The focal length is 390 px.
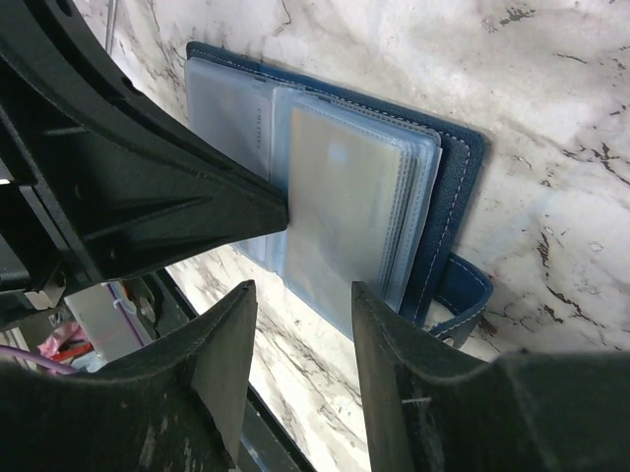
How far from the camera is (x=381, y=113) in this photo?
13.0cm

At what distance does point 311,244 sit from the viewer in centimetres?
16.8

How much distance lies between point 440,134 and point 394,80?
1.00 inches

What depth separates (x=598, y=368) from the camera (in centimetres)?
3.2

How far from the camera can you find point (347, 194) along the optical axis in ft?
0.467

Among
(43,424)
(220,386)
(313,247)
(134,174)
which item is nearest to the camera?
(43,424)

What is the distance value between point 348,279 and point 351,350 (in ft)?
0.179

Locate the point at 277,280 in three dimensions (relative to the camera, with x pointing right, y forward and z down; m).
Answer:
(-0.023, 0.221, 0.024)

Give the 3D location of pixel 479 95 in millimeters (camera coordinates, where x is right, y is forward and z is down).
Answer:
(46, 110, -41)

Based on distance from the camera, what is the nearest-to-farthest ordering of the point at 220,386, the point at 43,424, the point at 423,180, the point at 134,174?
1. the point at 43,424
2. the point at 220,386
3. the point at 423,180
4. the point at 134,174

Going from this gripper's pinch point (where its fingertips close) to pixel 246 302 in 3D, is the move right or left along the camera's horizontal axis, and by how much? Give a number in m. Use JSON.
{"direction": "left", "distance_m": 0.018}

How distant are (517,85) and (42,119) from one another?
0.467ft

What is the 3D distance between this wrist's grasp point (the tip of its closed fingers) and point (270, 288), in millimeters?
85

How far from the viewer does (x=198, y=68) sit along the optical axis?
18.0cm

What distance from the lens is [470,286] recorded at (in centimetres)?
13.1

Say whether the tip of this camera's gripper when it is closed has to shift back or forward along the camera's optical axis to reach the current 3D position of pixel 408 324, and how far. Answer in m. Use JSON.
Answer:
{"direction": "back", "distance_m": 0.051}

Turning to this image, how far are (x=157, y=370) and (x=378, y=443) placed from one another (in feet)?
0.173

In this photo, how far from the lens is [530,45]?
0.318 ft

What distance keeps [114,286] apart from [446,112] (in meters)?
0.492

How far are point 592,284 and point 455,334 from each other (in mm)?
41

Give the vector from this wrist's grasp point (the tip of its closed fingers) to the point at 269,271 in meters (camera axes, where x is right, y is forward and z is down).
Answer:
(-0.020, 0.059, -0.002)

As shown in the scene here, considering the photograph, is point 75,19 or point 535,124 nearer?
point 535,124

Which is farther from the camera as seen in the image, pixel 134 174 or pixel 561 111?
pixel 134 174

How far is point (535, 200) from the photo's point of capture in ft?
0.359

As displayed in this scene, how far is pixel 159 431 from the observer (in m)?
0.061

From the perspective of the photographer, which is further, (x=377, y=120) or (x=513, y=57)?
(x=377, y=120)

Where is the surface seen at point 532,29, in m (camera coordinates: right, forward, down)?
(0.054, 0.095, -0.052)
